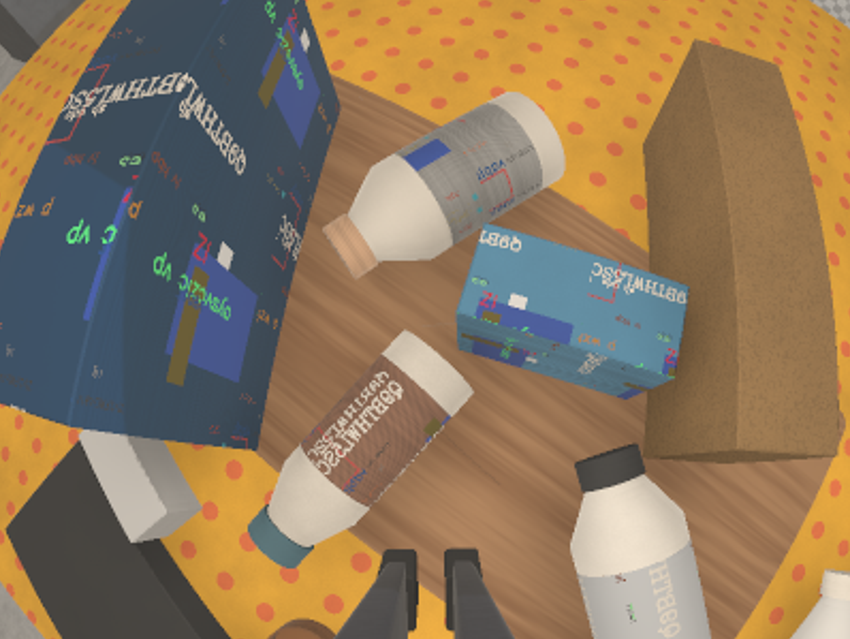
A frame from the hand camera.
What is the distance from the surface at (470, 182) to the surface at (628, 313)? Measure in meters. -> 0.09 m
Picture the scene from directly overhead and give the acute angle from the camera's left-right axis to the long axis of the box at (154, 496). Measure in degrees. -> 52 deg
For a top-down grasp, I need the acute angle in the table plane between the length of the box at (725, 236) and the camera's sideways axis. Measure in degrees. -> 82 deg
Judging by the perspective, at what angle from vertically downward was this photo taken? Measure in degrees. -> 17 deg
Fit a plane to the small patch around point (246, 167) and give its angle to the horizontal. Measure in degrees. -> 90 deg
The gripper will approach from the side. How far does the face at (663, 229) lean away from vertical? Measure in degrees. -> 0 deg
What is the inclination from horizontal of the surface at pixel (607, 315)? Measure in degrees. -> 0 deg
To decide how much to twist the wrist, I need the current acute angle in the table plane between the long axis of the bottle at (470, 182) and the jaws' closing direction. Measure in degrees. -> 33 deg
